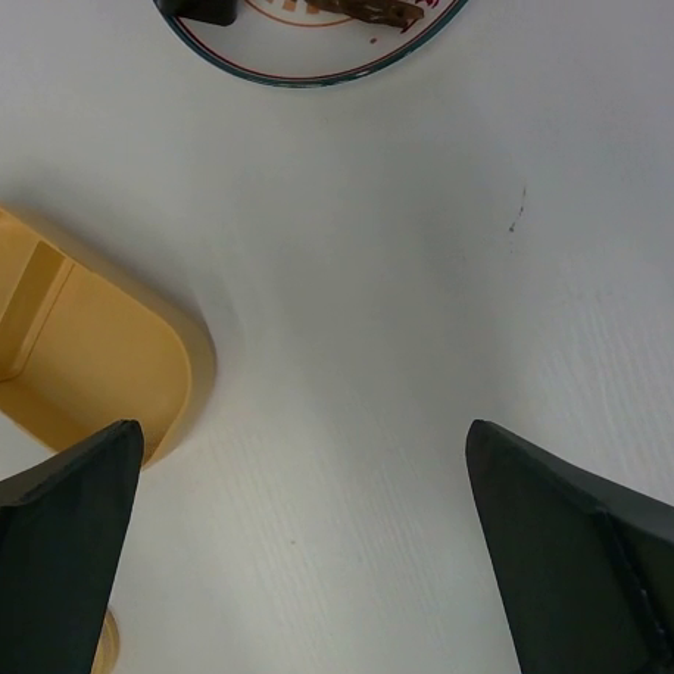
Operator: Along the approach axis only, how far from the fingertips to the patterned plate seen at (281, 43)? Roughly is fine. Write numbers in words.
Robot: twenty-five centimetres
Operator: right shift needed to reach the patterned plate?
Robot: no
